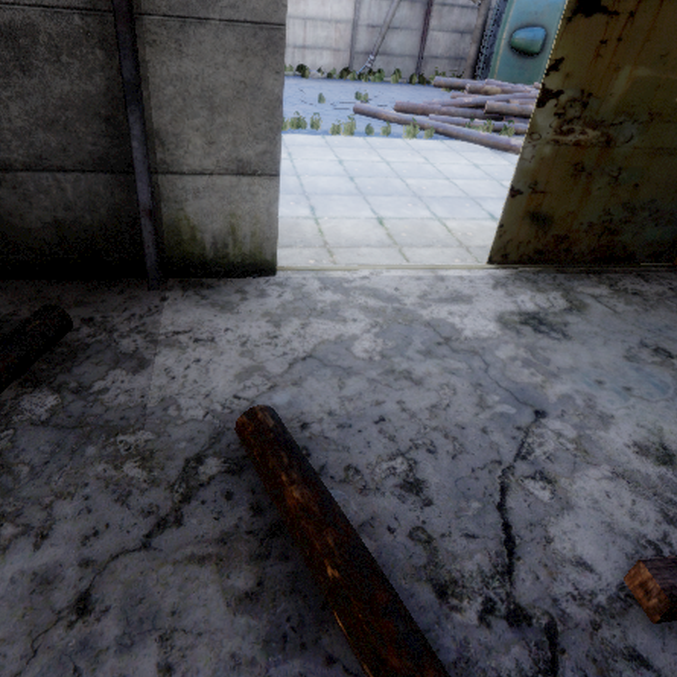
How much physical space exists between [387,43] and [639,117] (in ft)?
55.0

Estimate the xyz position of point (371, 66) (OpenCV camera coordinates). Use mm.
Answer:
(1317, -11028, 19229)

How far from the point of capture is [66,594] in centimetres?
261

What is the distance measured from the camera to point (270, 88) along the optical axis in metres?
4.36

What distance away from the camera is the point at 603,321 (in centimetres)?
553

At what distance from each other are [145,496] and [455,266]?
4546 millimetres

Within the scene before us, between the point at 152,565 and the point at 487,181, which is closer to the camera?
the point at 152,565

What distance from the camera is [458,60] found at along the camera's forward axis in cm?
2022

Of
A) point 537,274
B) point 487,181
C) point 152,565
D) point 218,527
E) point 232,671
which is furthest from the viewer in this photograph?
point 487,181

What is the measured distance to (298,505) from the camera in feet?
9.40

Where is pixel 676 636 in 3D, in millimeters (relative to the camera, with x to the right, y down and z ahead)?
(1843, 1627, 2869)

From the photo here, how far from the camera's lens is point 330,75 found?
18.7 m

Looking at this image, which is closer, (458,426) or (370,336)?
(458,426)

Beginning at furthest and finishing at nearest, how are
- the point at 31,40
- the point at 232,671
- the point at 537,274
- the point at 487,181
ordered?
the point at 487,181 → the point at 537,274 → the point at 31,40 → the point at 232,671

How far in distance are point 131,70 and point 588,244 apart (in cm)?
569

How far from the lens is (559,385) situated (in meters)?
4.54

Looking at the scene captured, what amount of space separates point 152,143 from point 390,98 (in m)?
13.7

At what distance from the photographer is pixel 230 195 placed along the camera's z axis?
4880 mm

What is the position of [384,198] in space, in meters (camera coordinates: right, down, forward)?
(0.77, -2.42, 8.32)

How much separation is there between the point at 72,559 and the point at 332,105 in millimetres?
14443

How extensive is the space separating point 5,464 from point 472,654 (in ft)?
10.1

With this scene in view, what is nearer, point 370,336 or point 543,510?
point 543,510

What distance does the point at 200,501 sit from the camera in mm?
3153
